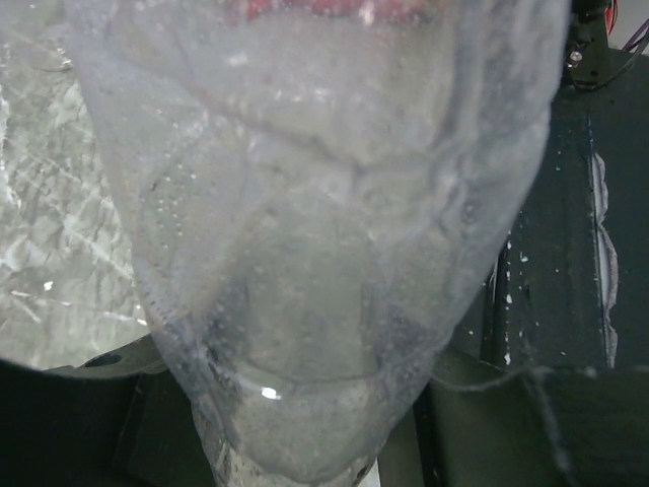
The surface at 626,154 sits 30 centimetres from the camera.
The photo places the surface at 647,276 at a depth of 26 centimetres.
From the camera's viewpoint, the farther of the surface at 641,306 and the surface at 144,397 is the surface at 641,306.
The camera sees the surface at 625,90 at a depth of 33 centimetres.
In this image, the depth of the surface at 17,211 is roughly 27 centimetres.
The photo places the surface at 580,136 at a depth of 31 centimetres.
